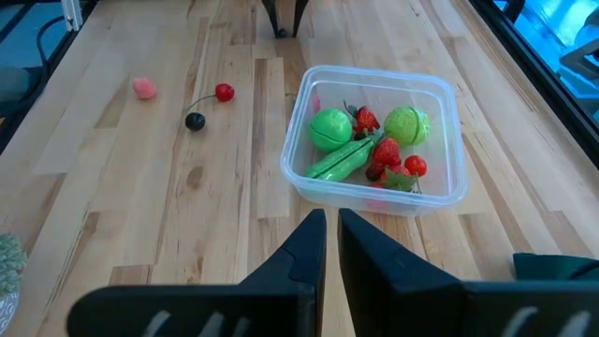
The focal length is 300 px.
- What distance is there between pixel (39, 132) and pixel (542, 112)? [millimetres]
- 705mm.
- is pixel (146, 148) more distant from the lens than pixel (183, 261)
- Yes.
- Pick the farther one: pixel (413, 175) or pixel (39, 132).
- Pixel (39, 132).
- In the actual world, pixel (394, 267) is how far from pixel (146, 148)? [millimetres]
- 389mm.
